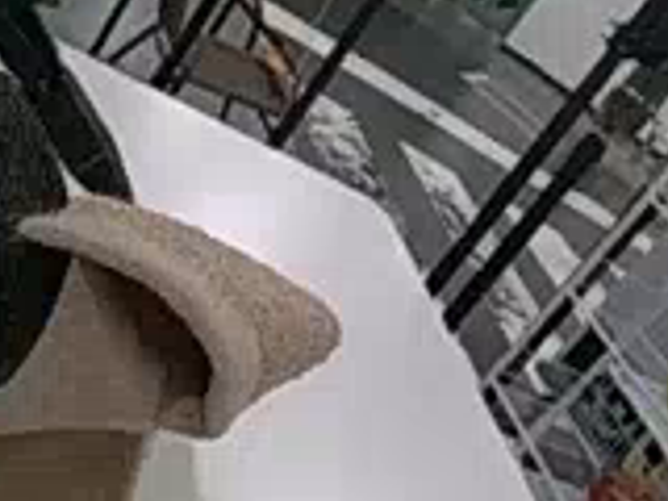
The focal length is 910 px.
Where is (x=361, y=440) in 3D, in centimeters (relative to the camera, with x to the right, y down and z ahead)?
(2.0, 13.6, 65.8)

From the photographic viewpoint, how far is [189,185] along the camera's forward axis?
0.831 metres

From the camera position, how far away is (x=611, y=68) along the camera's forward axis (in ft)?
7.224

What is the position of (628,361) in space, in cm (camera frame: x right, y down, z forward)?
(58.4, 21.9, 177.9)

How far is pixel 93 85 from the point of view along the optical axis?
2.882 feet

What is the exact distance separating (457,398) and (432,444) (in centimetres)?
10.5

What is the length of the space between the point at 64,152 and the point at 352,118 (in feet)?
14.473

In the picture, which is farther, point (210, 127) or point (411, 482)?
point (210, 127)

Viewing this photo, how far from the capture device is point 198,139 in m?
0.927

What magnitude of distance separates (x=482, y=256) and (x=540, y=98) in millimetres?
4092

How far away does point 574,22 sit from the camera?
7.673 m

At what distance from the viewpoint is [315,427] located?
0.633m

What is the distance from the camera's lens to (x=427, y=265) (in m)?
3.765

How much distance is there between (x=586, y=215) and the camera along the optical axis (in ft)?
22.003

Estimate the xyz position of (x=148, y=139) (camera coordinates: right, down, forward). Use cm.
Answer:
(-17.3, -10.4, 85.5)

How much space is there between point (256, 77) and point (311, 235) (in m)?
1.739

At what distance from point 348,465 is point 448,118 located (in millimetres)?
5990

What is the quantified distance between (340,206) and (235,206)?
195mm

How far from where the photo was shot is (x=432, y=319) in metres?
0.918
